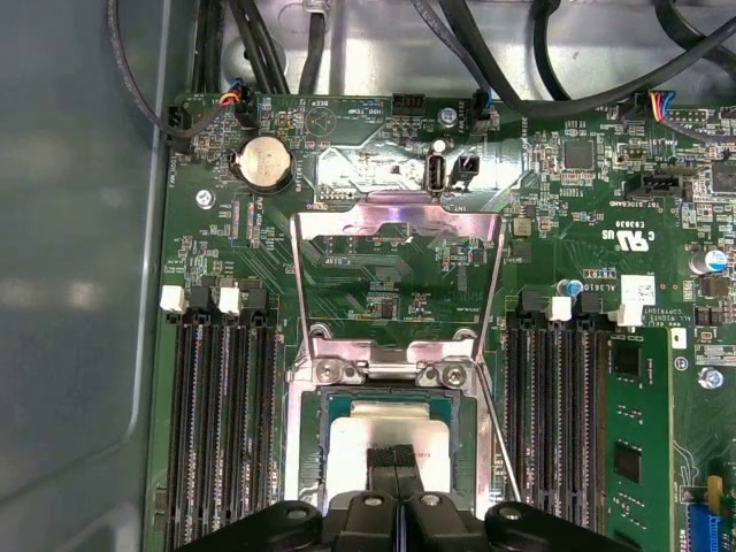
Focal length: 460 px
camera to the cpu cover at [397, 220] longer than camera to the spot at [419, 54]? Yes or no? no
camera to the spot at [321, 55] distance pls The camera is 200mm from the spot at [321, 55].
How far from the camera would you say the spot at [336, 427] is? The depth is 162mm.
How far away from the viewer does the spot at [296, 464] sit? 168mm or so.
